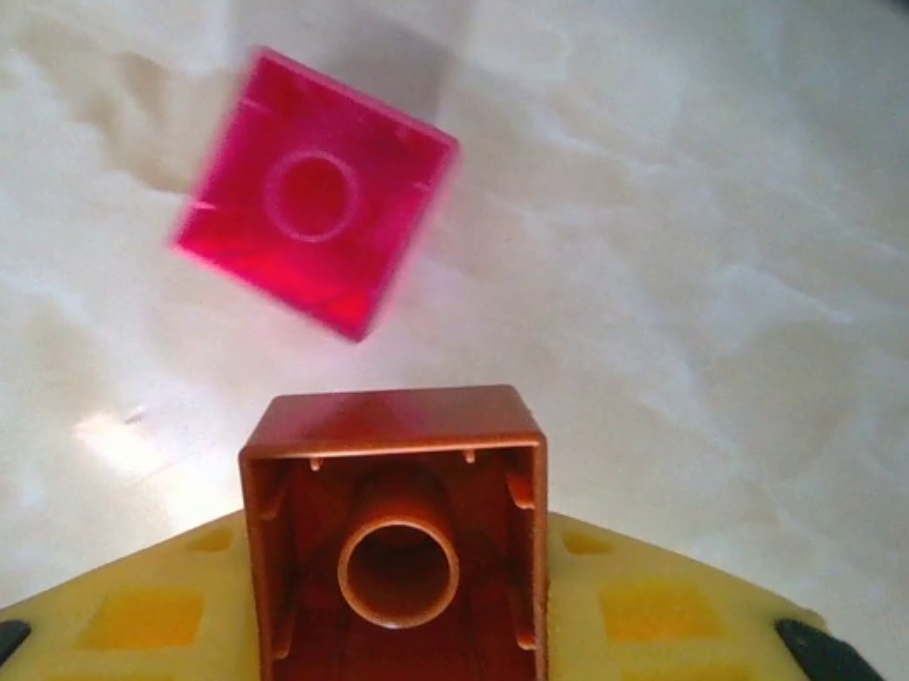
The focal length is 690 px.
**Question:** Planning a pinch grasp on the one-stud magenta brick @ [310, 202]: how wide is it?
**Answer:** Roughly 3.1cm

**Question:** What depth would a depth sensor at the camera report for the one-stud magenta brick @ [310, 202]?
**Answer:** Roughly 9.8cm

